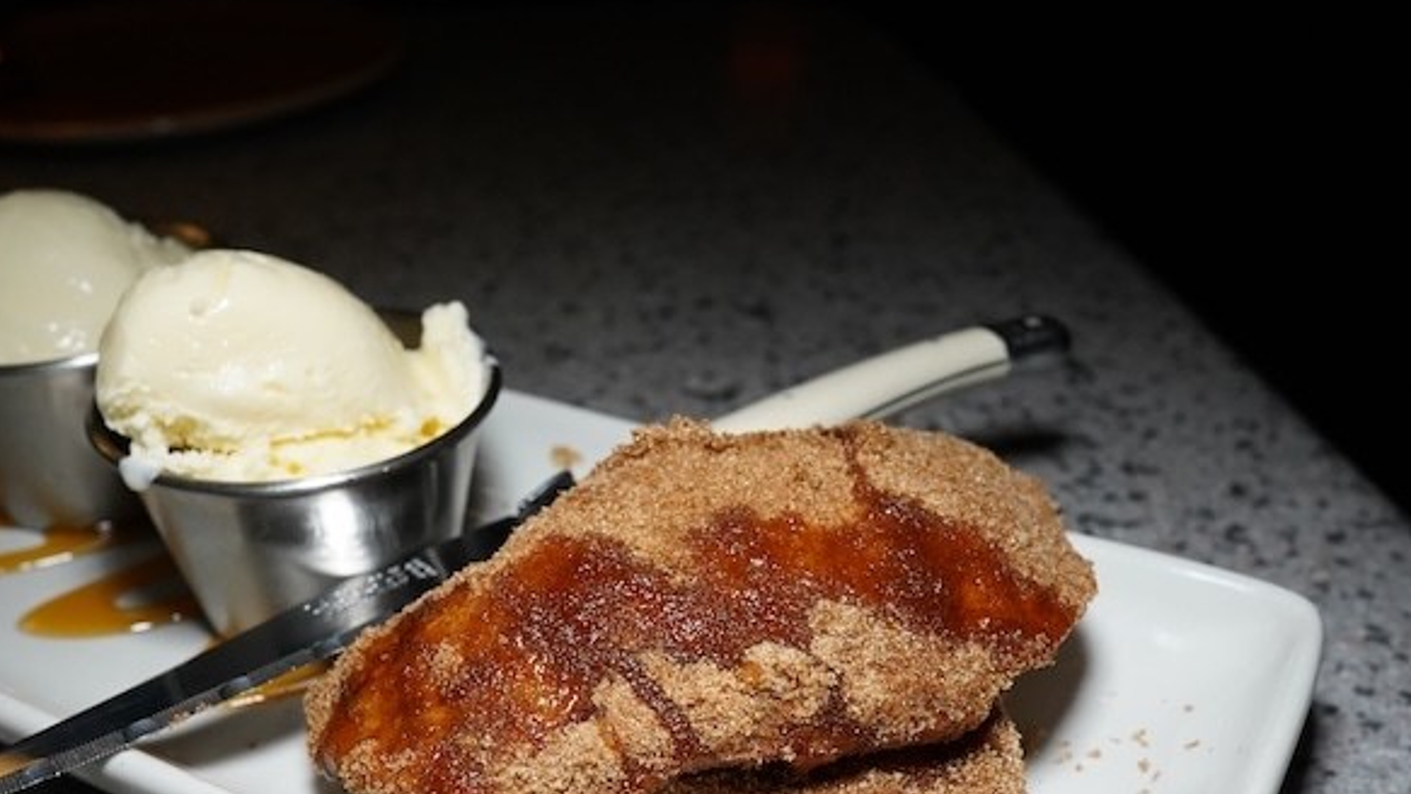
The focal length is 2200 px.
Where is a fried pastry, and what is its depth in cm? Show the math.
Position in the image: (705, 623)
Edges: (313, 732), (1061, 528)
Apparent size = √((1061 - 313)² + (732 - 528)²) = 775 px
Real size ≈ 11.1 cm
Depth = focal length · real size / apparent size = 2200 · 11.1 / 775 = 31.5 cm
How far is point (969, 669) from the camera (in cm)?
31.2
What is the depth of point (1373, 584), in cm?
40.0
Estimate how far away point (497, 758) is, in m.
0.31
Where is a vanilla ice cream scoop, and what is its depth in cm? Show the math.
Position in the image: (272, 371)
Edges: (98, 371), (485, 381)
Apparent size = √((485 - 98)² + (381 - 371)²) = 387 px
Real size ≈ 6.6 cm
Depth = focal length · real size / apparent size = 2200 · 6.6 / 387 = 37.5 cm
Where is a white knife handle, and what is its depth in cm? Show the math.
Position in the image: (903, 376)
Edges: (717, 429), (1066, 328)
Apparent size = √((1066 - 717)² + (429 - 328)²) = 363 px
Real size ≈ 6.6 cm
Depth = focal length · real size / apparent size = 2200 · 6.6 / 363 = 40.0 cm
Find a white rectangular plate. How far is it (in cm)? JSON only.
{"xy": [245, 773], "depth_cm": 35.1}
